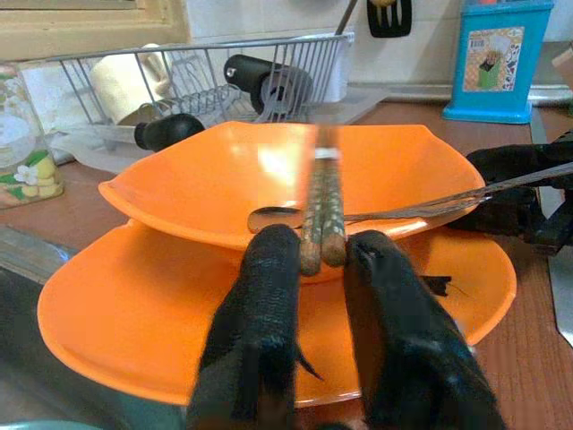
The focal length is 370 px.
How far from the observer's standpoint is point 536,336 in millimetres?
166

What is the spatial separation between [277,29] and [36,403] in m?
0.71

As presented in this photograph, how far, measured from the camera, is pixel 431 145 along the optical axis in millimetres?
222

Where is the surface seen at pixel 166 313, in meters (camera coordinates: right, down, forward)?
(-0.059, 0.047, 0.173)

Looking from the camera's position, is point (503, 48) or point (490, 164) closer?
point (490, 164)

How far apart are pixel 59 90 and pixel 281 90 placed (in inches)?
11.29

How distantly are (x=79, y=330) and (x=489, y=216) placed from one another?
20.5 centimetres

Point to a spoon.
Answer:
(278, 219)

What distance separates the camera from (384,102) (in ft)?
2.10

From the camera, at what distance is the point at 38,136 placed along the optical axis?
0.34m

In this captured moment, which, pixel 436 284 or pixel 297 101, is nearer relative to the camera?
pixel 436 284

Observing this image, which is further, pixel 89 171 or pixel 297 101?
pixel 297 101

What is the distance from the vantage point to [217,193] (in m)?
0.25

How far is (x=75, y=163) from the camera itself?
17.31 inches

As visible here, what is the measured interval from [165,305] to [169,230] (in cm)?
6.3

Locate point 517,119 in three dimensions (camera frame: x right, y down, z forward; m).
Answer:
(0.312, -0.132, 0.493)

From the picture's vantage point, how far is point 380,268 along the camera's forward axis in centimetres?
7.8

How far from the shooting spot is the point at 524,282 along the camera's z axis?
19.8cm
